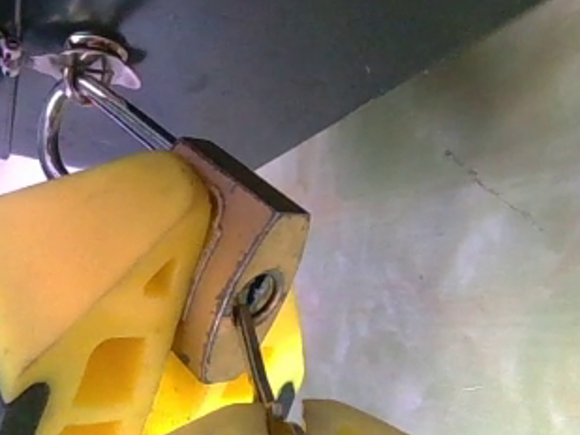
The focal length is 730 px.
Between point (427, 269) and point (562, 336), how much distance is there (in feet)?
0.157

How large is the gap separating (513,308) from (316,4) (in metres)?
0.076

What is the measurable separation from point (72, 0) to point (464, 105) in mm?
91

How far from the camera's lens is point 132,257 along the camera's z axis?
10.1cm

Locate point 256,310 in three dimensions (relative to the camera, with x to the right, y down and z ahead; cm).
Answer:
(-0.5, 1.4, 11.1)

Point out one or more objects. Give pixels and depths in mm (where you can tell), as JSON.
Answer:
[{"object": "padlock", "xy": [233, 259], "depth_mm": 105}, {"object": "key", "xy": [261, 366]}]

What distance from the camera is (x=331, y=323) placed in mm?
233

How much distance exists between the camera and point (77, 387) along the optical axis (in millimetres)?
99

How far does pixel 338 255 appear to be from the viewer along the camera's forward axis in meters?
0.228

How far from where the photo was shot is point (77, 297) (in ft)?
0.321

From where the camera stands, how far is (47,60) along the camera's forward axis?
14.5 centimetres

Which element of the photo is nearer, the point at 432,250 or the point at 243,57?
the point at 243,57

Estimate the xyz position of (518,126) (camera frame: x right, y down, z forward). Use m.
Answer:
(0.047, -0.019, 0.150)

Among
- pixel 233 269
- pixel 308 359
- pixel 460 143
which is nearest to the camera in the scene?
pixel 233 269

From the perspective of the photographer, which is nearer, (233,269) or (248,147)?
(233,269)

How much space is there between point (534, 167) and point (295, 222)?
6.4cm

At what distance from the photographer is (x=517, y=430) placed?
149 millimetres

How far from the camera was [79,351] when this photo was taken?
9.7 centimetres
